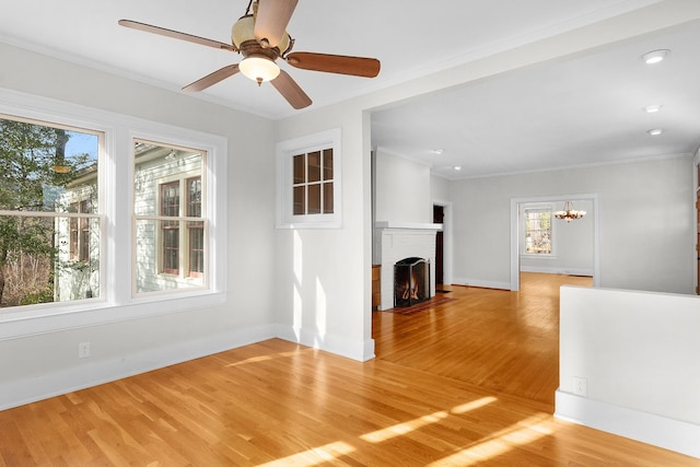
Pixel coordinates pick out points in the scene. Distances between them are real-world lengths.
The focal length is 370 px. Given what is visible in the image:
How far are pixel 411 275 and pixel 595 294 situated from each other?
4558 mm

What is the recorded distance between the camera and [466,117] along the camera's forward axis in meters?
4.65

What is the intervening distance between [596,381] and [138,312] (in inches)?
149

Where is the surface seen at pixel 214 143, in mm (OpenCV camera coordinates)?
(-1496, -993, 4086)

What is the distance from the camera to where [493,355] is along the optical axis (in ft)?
13.0

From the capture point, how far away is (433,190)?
8.87m

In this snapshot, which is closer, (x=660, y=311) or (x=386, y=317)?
(x=660, y=311)

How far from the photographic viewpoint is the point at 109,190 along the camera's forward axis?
11.0 feet

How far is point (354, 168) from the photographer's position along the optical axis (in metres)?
3.88

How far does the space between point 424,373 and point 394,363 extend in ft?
1.21

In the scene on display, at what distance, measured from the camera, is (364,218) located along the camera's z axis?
3.83m

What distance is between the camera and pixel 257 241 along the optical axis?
4496 mm

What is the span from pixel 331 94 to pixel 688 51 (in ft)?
10.2

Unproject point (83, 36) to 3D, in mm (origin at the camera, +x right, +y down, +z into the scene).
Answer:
(-2027, -1499, 2809)

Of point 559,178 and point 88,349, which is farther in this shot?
point 559,178

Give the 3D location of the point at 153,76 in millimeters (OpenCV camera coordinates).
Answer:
(-1854, -1487, 3484)

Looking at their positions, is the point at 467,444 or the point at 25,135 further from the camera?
the point at 25,135

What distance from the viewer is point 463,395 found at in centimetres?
299

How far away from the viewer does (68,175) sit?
3162 mm

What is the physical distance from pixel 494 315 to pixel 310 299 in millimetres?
3278

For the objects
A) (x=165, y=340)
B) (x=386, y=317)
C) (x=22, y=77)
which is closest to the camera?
(x=22, y=77)

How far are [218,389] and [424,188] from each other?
19.2 ft

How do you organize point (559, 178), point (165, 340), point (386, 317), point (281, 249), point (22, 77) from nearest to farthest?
point (22, 77)
point (165, 340)
point (281, 249)
point (386, 317)
point (559, 178)
